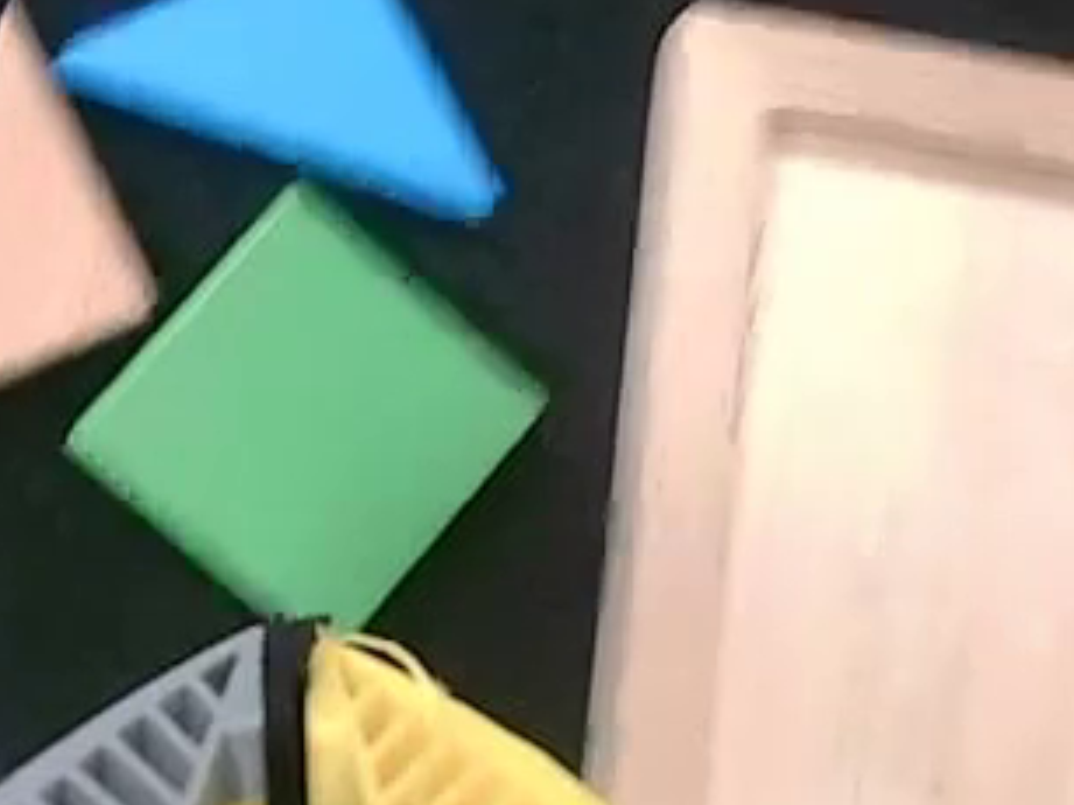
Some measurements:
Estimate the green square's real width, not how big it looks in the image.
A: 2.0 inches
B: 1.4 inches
B
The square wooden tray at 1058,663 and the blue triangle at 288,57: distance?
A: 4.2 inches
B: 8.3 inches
A
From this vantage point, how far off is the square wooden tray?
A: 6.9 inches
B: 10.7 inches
A
